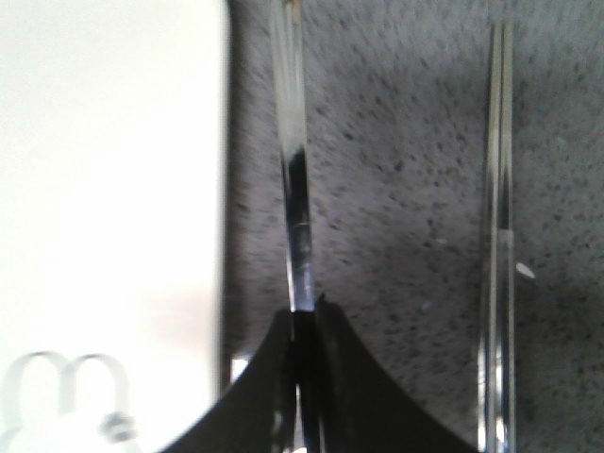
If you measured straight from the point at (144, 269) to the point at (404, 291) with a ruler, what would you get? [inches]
It comes to 3.9 in.
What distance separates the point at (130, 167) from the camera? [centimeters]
18.4 cm from the camera.
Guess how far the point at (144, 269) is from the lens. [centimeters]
18.1 cm.
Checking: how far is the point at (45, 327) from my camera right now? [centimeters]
It's 18.3 cm away.
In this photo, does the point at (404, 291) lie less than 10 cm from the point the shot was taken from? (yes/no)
No
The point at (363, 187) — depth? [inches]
About 6.9 in.
